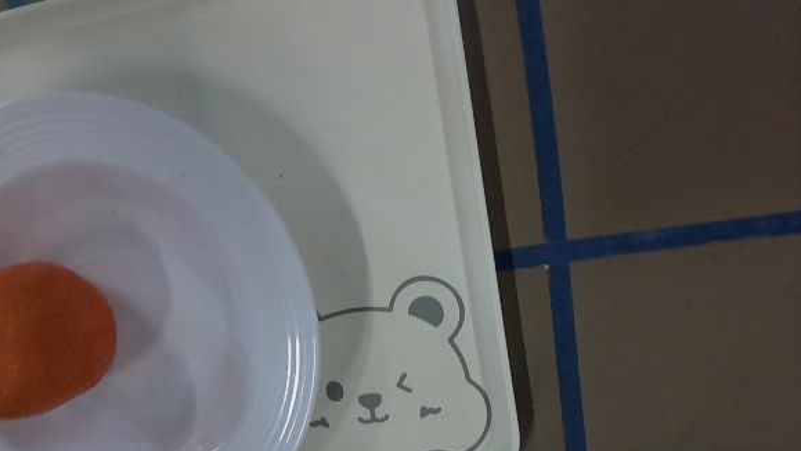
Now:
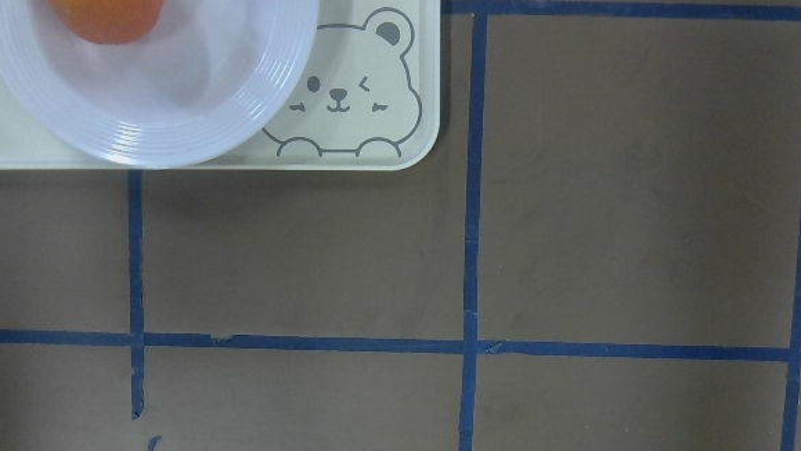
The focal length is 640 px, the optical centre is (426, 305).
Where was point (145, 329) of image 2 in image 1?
out of view
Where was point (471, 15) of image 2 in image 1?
[543, 267]
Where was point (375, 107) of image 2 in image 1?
[424, 411]
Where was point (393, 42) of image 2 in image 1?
[435, 321]
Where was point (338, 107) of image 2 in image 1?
[372, 417]
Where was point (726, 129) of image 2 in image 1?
out of view
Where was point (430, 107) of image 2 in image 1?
[502, 402]
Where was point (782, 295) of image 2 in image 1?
out of view
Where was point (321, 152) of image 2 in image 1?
out of view
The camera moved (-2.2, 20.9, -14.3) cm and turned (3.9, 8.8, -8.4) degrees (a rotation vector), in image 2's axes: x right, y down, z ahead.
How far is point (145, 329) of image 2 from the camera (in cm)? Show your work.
Same point in image 1: out of view, so can't triangulate
Estimated depth ~ 46.7 cm
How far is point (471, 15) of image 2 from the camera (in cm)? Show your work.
Same point in image 1: (543, 267)
Lens distortion: small
With the camera's turn undone = (543, 267) rotated by (-3.9, -8.8, 8.4) degrees = (445, 321)
Parallax in y = 321 - 15 = 306 px
Pixels from centre = 321 - 305 = 16 px
Depth = (focal length * move down - pixels from centre * move ahead) / parallax = (640 * 20.9 - 16 * (-14.3)) / 306 = (13376 - (-228.8)) / 306 = 13604.8 / 306 = 44.5 cm
